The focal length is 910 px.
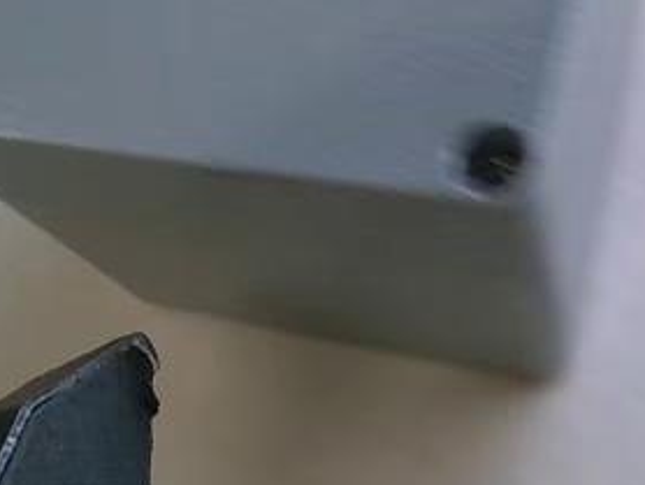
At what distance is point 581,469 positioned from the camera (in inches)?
5.47

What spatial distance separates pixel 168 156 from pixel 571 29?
47 mm

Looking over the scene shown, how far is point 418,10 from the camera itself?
0.102 meters

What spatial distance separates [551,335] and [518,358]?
1.4 centimetres

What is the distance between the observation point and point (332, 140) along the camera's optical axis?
0.322 feet

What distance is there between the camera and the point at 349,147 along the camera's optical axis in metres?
0.097

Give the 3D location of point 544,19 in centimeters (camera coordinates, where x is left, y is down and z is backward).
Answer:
(-2.4, -2.4, -9.7)

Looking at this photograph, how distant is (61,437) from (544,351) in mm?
72

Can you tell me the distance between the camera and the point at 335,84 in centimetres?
10.1

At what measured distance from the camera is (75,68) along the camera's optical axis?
0.371 ft

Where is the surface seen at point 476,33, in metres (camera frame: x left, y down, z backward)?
(-0.017, -0.023, -0.099)

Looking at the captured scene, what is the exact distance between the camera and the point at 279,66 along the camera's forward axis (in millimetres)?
104

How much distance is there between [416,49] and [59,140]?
0.143ft

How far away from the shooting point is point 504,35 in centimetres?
9.8

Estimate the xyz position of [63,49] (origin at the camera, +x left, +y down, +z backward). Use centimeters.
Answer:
(3.2, -2.4, -11.5)

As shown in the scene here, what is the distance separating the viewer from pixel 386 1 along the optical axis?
104 millimetres

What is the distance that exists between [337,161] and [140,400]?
0.119 ft
